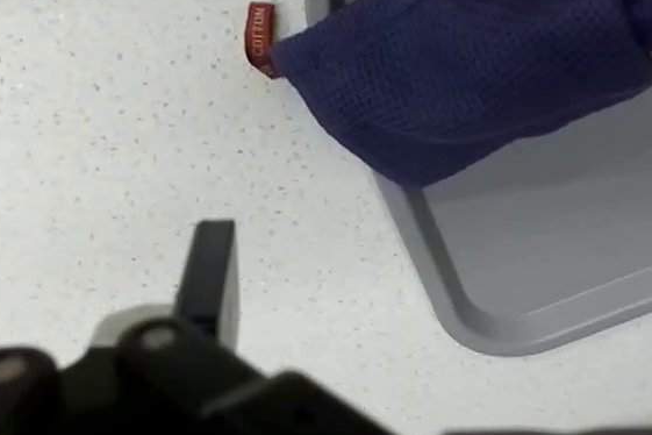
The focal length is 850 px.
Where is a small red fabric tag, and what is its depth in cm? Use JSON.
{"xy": [259, 38], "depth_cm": 40.5}
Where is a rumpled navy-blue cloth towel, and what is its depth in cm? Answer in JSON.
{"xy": [496, 47], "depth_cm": 34.9}
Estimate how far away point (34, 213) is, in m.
0.449
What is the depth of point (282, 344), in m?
0.514
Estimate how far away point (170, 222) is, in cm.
46.1
